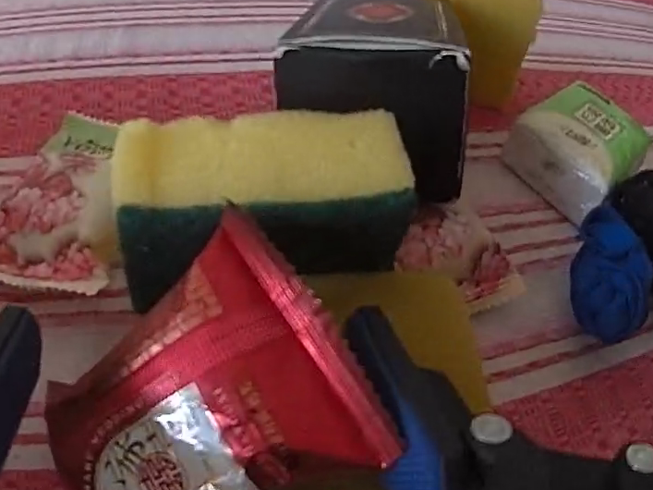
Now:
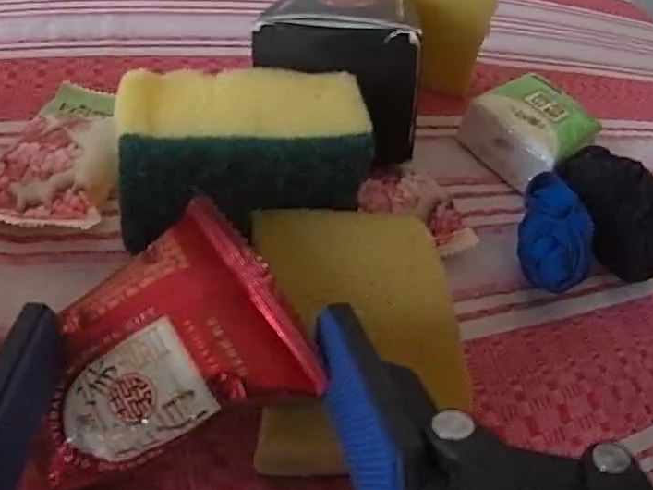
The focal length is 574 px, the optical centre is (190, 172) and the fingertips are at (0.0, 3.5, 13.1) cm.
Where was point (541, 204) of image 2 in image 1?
[597, 244]
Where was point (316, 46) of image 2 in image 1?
[348, 73]
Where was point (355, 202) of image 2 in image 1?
[393, 261]
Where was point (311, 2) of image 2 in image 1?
[341, 17]
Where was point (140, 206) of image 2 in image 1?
[148, 276]
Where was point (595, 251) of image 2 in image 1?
out of view
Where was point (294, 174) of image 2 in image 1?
[324, 242]
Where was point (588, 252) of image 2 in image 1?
[647, 296]
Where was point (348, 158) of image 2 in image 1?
[387, 222]
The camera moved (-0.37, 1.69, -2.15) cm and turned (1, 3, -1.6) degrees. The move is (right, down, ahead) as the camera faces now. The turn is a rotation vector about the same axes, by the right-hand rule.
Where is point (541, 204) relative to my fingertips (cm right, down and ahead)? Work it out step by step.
Match in image 1: (597, 244)
Lens distortion: too large to triangulate
Estimated depth ≈ 16.7 cm
Right of the camera ≈ 11.8 cm
Down from the camera ≈ 1.1 cm
From the fingertips = (right, down, depth) − fingertips = (11.8, 1.1, 16.7) − (0.0, 3.5, 13.1) = (11.8, -2.4, 3.6) cm
Would closing now pinch that exact spot? no
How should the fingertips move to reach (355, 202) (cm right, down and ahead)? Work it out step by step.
Match in image 1: (393, 261)
Lens distortion: small
With the camera's turn undone = (393, 261) rotated by (-1, -3, 1.6) degrees = (358, 275)
Parallax in y = 275 − 202 = 73 px
Pixels from centre = 275 − 172 = 103 px
Depth = (focal length × move down − pixels from centre × move ahead) / parallax = (574 × 1.69 − 103 × (-2.15)) / 73 = (970.06 − (-221.45)) / 73 = 1191.51 / 73 = 16.3 cm
Right of the camera = (x − centre x) × depth / focal length = (355 − 190) × 16.3 / 574 = 4.7 cm
Down from the camera = (y − centre y) × depth / focal length = (202 − 172) × 16.3 / 574 = 0.9 cm
From the fingertips = (right, down, depth) − fingertips = (4.7, 0.9, 16.3) − (0.0, 3.5, 13.1) = (4.7, -2.6, 3.2) cm
Would closing now pinch that exact spot? no
